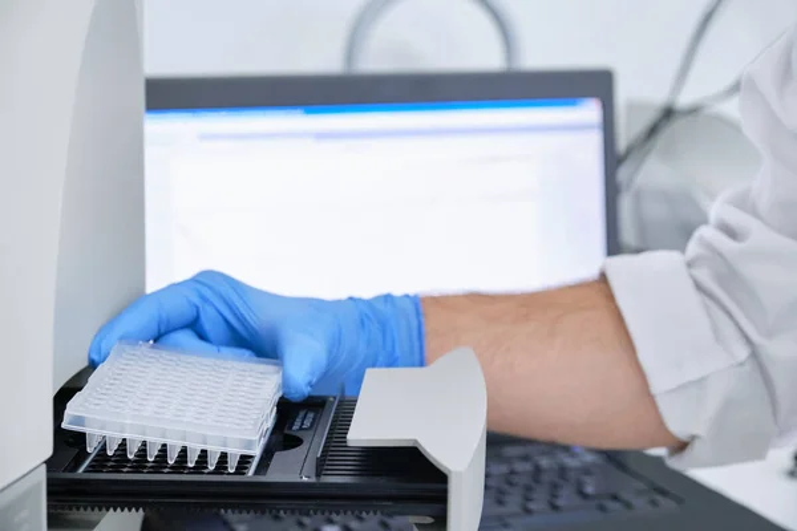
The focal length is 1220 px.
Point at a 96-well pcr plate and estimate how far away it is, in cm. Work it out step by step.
Position in the image: (178, 404)
Endpoints: (69, 404), (276, 401)
Span in the image = √((276 − 69)² + (404 − 401)²) = 207 px
True span ≈ 9.1 cm
Distance from the camera = focal length × true span / span in the image = 1220 × 9.1 / 207 = 53.6 cm
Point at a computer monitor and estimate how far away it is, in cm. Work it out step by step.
Position in the image: (380, 183)
Endpoints: (149, 183), (611, 179)
Span in the image = √((611 − 149)² + (183 − 179)²) = 462 px
True span ≈ 33.7 cm
Distance from the camera = focal length × true span / span in the image = 1220 × 33.7 / 462 = 89.0 cm
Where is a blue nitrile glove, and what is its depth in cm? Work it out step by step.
Position in the image: (275, 331)
Endpoints: (108, 323), (421, 344)
Span in the image = √((421 − 108)² + (344 − 323)²) = 314 px
True span ≈ 17.5 cm
Distance from the camera = focal length × true span / span in the image = 1220 × 17.5 / 314 = 68.0 cm
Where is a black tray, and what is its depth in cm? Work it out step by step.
Position in the image: (259, 478)
Endpoints: (48, 474), (442, 474)
Span in the image = 442 − 48 = 394 px
True span ≈ 16.5 cm
Distance from the camera = focal length × true span / span in the image = 1220 × 16.5 / 394 = 51.1 cm
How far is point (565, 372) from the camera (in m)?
0.72
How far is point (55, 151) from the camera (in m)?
0.49
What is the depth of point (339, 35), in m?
1.02
